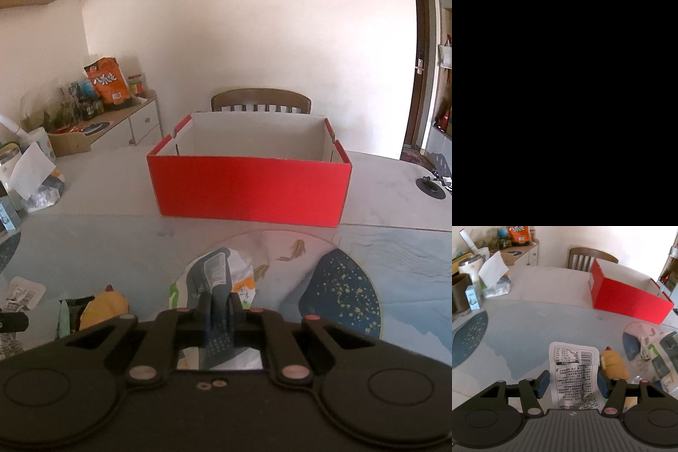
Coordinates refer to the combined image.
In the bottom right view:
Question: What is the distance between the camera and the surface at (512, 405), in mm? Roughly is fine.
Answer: 192 mm

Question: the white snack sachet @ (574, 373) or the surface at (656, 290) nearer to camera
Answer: the white snack sachet @ (574, 373)

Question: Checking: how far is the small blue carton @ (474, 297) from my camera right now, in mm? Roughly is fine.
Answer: 301 mm

